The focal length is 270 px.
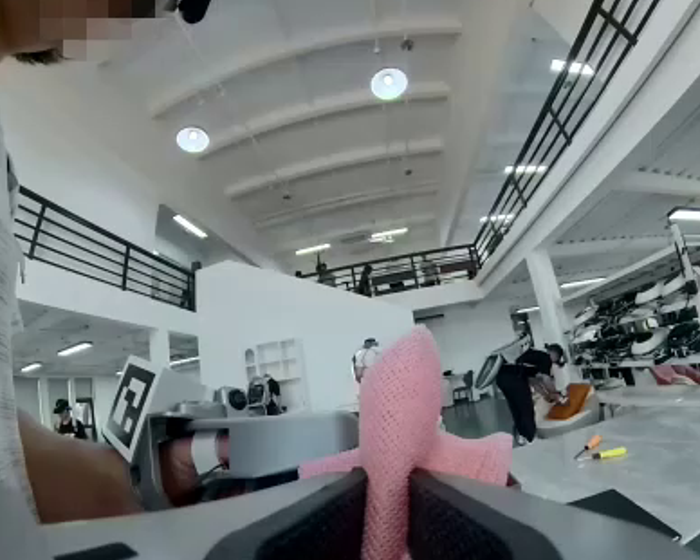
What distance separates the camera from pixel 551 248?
3.557 metres

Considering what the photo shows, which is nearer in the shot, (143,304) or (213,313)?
(143,304)

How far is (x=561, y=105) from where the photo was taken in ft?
7.563

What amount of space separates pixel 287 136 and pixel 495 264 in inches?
178.72

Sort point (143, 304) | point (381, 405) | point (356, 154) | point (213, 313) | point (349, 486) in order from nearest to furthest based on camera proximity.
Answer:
point (349, 486)
point (381, 405)
point (143, 304)
point (213, 313)
point (356, 154)

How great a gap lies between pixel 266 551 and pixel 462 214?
6.670 metres

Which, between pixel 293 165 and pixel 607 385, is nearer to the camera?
pixel 607 385

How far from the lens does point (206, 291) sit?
16.163ft

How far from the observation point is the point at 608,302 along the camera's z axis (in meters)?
2.115

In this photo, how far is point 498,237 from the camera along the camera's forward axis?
4.586 m

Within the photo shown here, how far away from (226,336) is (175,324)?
0.892 metres

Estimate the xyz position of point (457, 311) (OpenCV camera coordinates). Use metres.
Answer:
(2.412, 0.663, 5.809)

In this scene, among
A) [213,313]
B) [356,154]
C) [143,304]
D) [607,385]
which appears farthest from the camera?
[356,154]

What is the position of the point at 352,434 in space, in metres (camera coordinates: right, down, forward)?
(0.000, 0.080, 0.128)

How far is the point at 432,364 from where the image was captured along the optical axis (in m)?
0.105

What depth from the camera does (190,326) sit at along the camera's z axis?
14.848 feet

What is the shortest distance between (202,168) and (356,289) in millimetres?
4236

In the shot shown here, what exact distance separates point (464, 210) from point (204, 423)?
6523mm

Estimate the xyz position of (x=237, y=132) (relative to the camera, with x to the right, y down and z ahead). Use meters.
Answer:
(-2.116, -2.784, 4.894)

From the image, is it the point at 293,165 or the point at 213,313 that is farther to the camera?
the point at 293,165

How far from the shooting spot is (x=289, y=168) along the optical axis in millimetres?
5787

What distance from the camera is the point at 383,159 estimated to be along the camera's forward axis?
18.657 feet

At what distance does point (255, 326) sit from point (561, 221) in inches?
182.75
